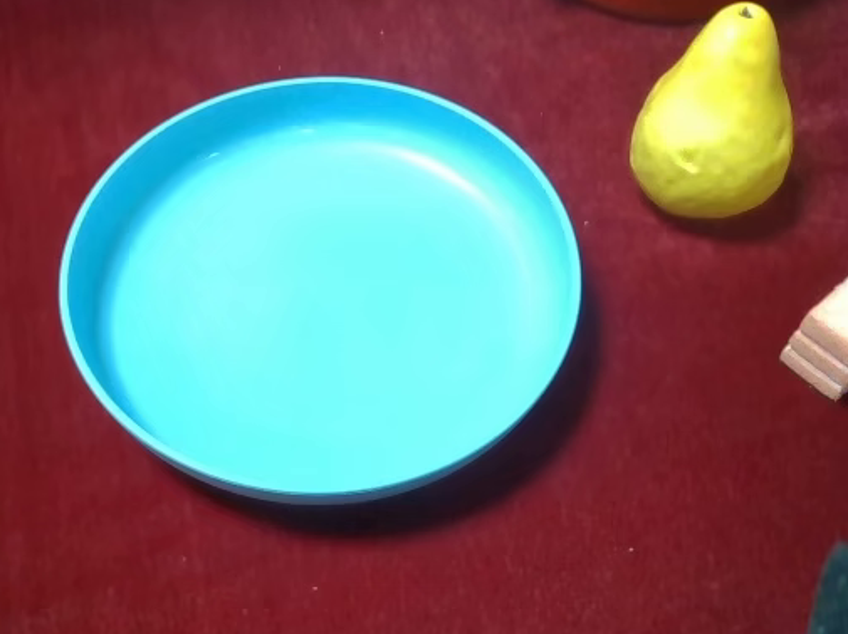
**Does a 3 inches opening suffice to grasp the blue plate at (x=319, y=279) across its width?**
No.

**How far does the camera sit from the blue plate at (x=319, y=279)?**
It's about 17.6 inches away.

